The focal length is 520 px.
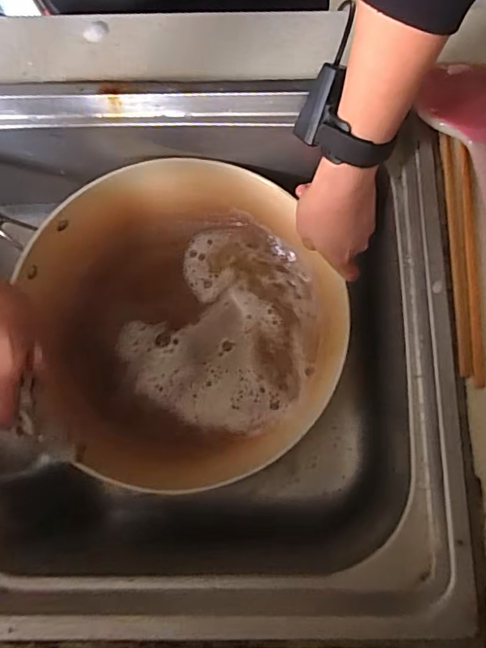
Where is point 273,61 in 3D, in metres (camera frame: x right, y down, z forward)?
(0.029, -0.248, 0.457)

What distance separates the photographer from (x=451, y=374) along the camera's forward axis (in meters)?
0.37

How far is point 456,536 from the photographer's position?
0.35m

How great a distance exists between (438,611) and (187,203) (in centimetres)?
45.0

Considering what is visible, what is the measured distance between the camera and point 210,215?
600 millimetres

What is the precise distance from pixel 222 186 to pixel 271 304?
149 mm

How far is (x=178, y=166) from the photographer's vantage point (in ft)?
1.91

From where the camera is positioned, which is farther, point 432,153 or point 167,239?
point 167,239

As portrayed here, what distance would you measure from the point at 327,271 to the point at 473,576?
1.033 feet

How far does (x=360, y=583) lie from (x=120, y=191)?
0.43m

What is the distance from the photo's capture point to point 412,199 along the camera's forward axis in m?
0.41

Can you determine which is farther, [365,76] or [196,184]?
[196,184]

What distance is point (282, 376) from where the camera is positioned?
567 millimetres

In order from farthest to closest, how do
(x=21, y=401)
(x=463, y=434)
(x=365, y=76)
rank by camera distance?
(x=21, y=401) → (x=463, y=434) → (x=365, y=76)

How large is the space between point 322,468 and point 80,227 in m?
0.36

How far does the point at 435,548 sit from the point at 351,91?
330 millimetres

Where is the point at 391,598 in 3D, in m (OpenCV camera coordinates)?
(0.100, 0.179, 0.362)

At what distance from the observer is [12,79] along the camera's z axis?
0.49 metres

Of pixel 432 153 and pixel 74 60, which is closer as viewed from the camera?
pixel 432 153

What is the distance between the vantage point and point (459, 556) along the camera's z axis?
350 mm

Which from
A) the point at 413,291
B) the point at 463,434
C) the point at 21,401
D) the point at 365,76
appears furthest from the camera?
the point at 21,401

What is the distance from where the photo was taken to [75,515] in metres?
0.53

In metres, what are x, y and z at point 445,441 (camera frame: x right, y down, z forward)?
(0.144, 0.082, 0.366)
